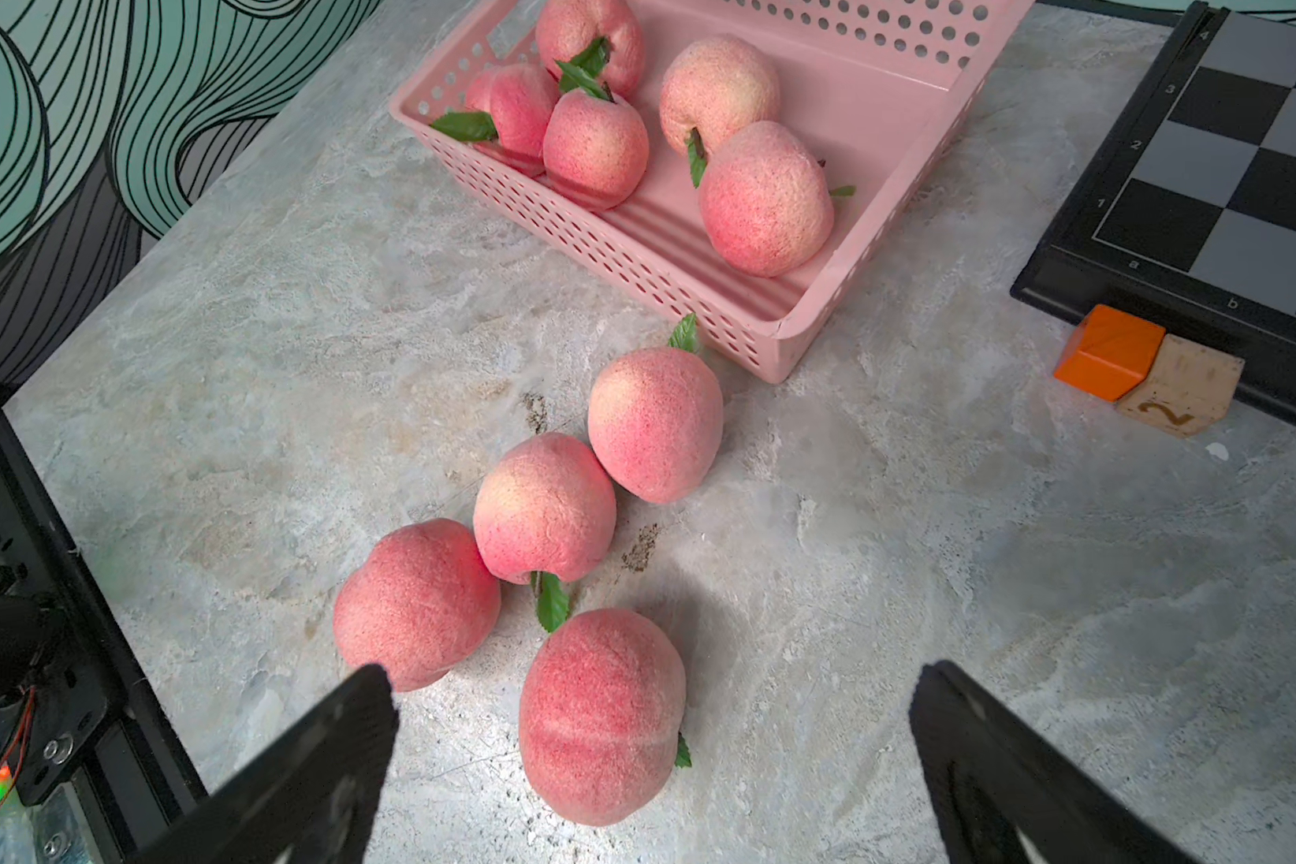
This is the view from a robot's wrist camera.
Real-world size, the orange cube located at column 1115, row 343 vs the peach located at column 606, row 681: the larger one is the peach.
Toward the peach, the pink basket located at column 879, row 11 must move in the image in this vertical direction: down.
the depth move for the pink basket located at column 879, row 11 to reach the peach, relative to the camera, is closer
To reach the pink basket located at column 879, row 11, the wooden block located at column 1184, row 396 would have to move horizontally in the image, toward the left.
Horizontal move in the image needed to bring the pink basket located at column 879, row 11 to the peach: left.
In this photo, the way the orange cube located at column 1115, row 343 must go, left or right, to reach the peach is left.
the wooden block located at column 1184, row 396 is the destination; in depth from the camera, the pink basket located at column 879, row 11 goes closer
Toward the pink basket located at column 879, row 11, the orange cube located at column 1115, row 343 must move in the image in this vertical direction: up.
